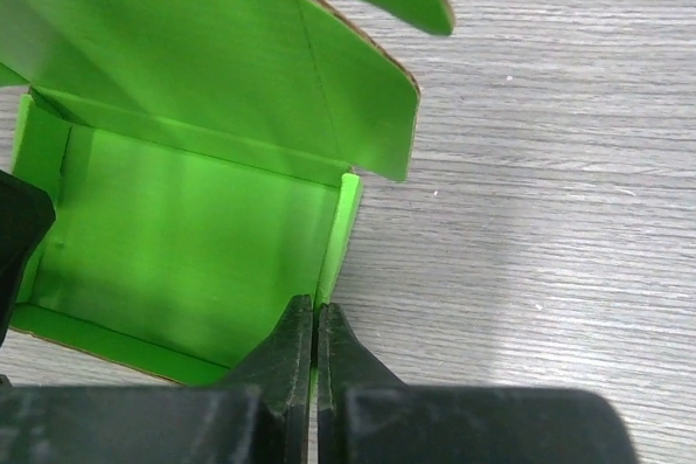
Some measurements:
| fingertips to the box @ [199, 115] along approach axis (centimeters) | 4.0 |
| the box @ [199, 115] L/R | left |
